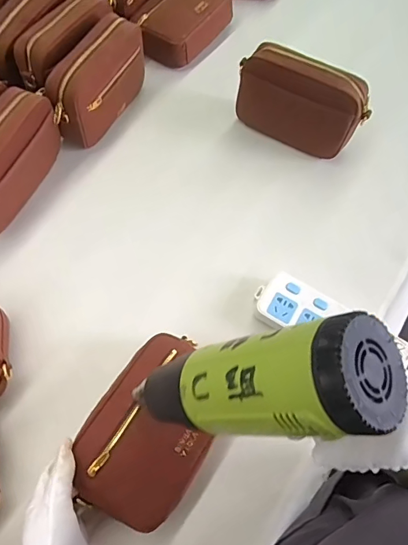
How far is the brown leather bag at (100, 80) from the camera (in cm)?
64.4
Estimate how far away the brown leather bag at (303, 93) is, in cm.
65.0
